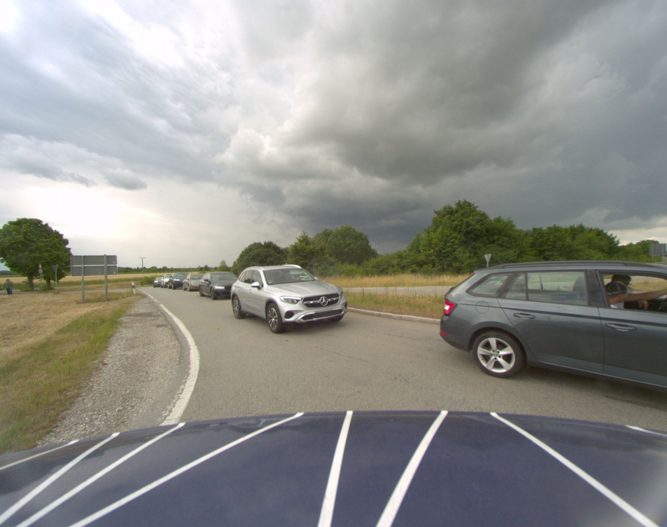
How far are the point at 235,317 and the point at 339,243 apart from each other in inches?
1262

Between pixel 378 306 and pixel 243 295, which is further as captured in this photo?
pixel 378 306

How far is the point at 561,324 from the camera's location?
293cm

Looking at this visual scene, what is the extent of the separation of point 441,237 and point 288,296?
99.1 feet

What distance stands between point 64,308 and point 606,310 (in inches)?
863

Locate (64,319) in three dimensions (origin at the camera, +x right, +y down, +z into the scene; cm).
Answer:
(-1117, 234, 1239)

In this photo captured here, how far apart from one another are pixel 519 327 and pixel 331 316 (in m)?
4.01

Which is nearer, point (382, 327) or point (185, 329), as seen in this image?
point (382, 327)

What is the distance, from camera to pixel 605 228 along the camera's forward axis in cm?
4131

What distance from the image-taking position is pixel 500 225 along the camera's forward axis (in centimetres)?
3302

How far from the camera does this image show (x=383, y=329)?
6.94 m

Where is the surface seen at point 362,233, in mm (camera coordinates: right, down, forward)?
(4514, -4491, 41471)

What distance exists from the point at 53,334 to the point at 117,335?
244 cm

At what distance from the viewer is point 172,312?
478 inches

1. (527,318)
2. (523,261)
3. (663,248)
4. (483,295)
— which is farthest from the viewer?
(663,248)

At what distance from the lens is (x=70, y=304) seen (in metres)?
17.9

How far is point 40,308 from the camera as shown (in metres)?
16.7

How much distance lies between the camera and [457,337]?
3756mm

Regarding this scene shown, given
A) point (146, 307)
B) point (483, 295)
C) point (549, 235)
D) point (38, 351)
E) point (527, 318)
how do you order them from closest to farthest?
point (527, 318), point (483, 295), point (38, 351), point (146, 307), point (549, 235)

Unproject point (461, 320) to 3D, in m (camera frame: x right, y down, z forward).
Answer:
(1.77, 0.77, 3.70)

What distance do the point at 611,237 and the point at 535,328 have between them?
56105 mm

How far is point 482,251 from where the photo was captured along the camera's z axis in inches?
1240

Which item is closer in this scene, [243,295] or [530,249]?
[243,295]
